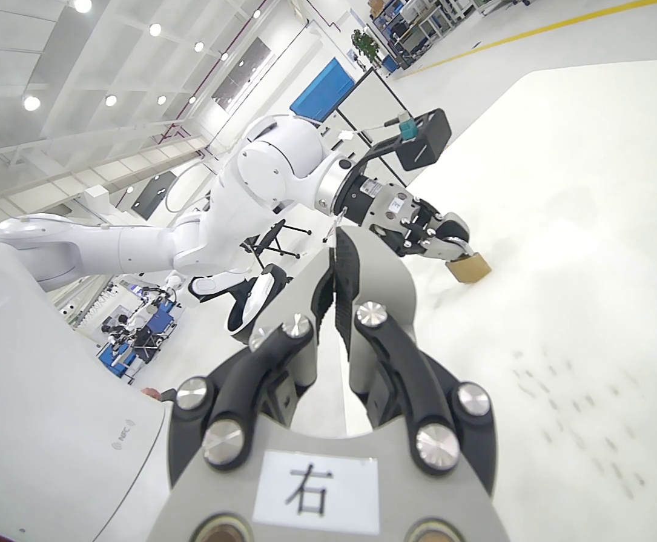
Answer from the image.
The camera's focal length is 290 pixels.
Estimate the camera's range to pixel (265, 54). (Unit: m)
~5.224 meters
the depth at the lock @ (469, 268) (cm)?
~33.7 centimeters
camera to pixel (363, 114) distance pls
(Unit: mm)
~1991 millimeters
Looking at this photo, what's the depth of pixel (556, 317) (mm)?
~250 millimeters
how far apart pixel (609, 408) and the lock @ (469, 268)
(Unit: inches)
~7.0 inches
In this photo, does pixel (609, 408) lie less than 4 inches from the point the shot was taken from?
Nope
